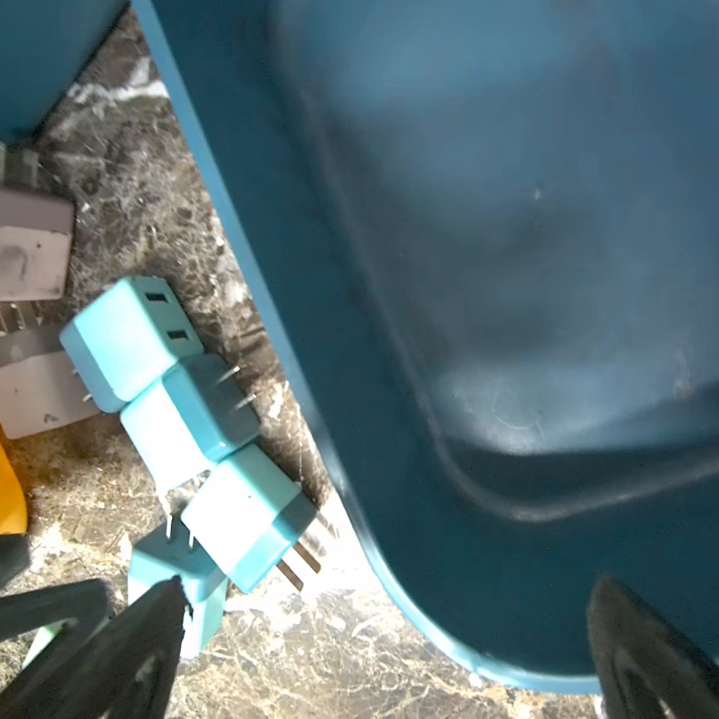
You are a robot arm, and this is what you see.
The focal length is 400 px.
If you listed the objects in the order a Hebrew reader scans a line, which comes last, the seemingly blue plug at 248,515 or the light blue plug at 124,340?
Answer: the light blue plug
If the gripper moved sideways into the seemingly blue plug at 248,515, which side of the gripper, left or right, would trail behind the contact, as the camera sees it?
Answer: right
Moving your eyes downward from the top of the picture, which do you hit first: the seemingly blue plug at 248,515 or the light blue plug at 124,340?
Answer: the light blue plug
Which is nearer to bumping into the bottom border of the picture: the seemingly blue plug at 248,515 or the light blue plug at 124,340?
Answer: the seemingly blue plug
